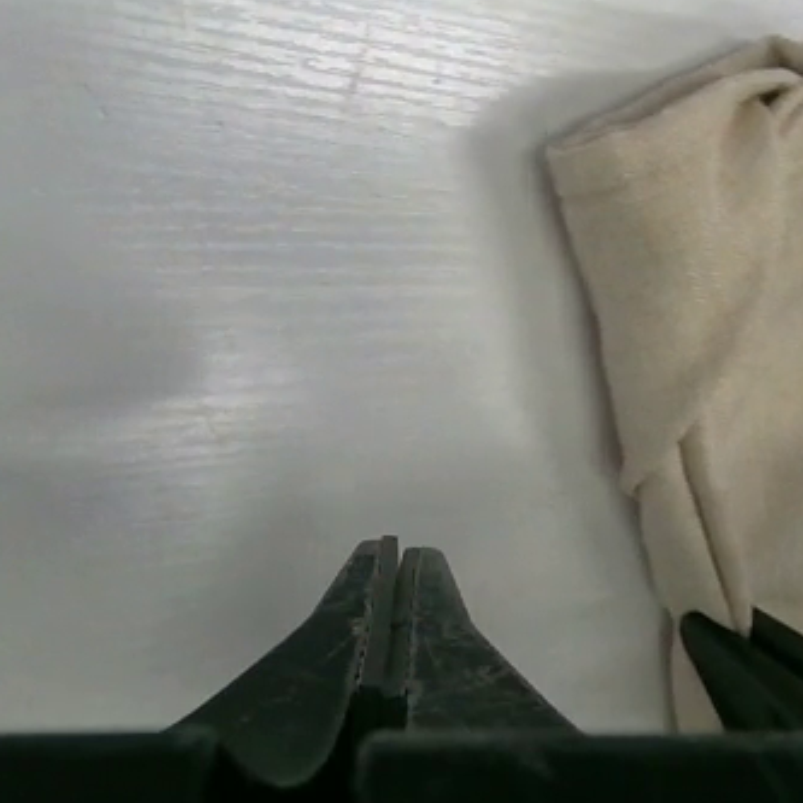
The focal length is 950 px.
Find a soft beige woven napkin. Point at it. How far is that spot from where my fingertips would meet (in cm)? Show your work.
Where the fingertips would meet: pixel (401, 560), depth: about 14.9 cm
Soft beige woven napkin: pixel (712, 196), depth: about 21.3 cm
Ahead = object depth - fingertip depth = 21.3 - 14.9 = 6.4 cm
Right of the fingertips: about 6.8 cm
Down from the fingertips: about -7.5 cm
Total distance = sqrt(ahead^2 + right^2 + down^2) = sqrt(6.4^2 + 6.8^2 + (-7.5)^2) = 12.0 cm
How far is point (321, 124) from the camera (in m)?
0.179
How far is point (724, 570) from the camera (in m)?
0.248
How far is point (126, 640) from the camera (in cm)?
19.3
